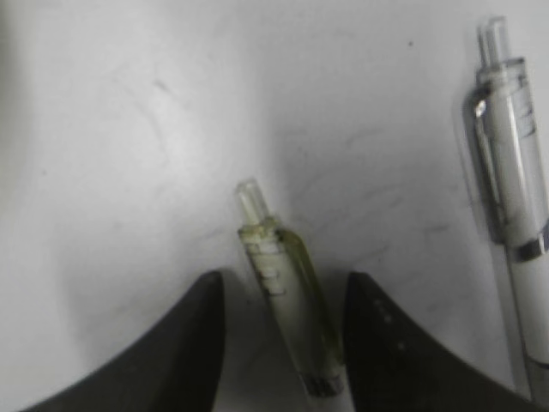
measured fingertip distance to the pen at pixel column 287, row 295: 6 mm
